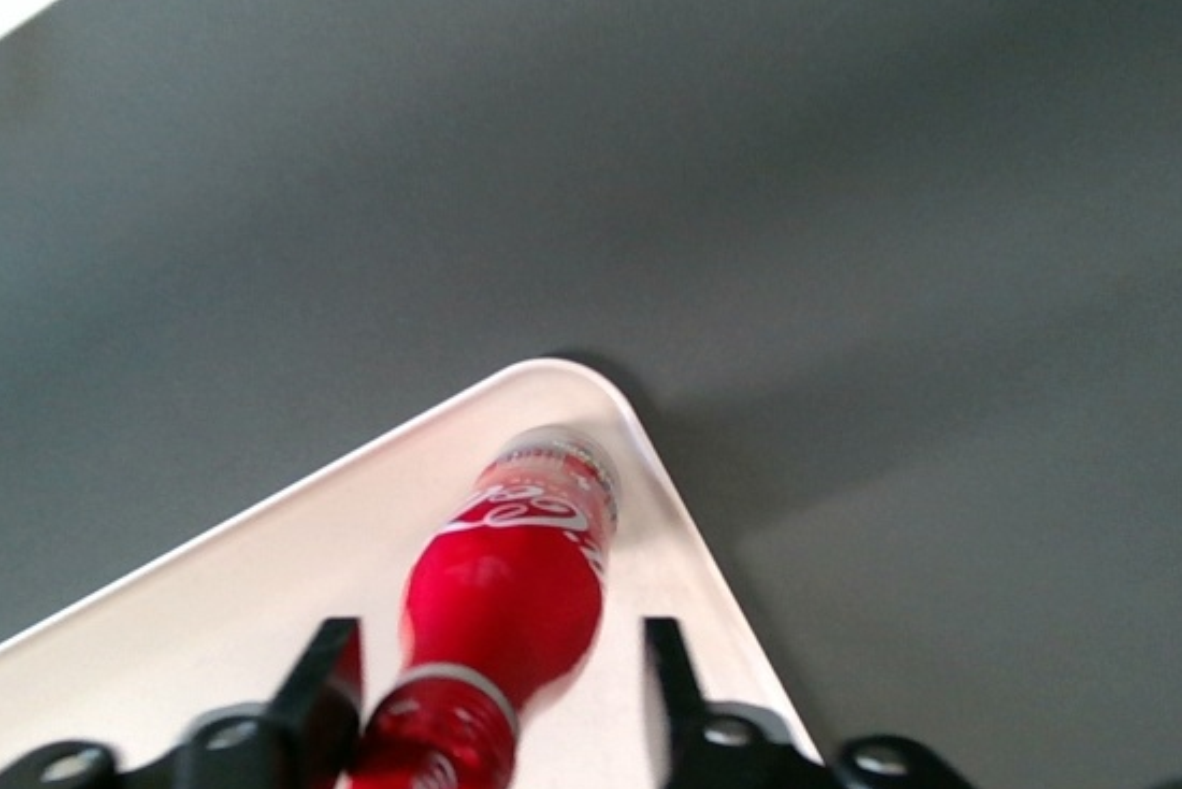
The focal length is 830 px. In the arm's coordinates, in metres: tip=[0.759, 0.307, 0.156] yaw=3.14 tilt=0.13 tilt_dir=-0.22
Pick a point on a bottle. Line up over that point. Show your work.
Bottle: at (501, 605)
Spot straight below the gripper: (490, 657)
Error right in the picture ~ 0.000 m
Error up in the picture ~ 0.006 m
Picture right, in the arm's axes = (cos(yaw), sin(yaw)) = (cos(3.14), sin(3.14)) = (-1.000, 0.002)
Picture up, in the arm's axes = (-sin(yaw), cos(yaw)) = (-0.002, -1.000)
Move = error right * picture right + error up * picture up = 0.000 * (-1.000, 0.002) + 0.006 * (-0.002, -1.000) = (0.000, -0.006) m
Goal = tip + move = (0.759, 0.307) + (0.000, -0.006) = (0.759, 0.301) m
Length of the move = sqrt(0.000**2 + (-0.006)**2) = 0.006 m
Lined up to begin with (within 0.02 m)? 0.006 < 0.02, so yes
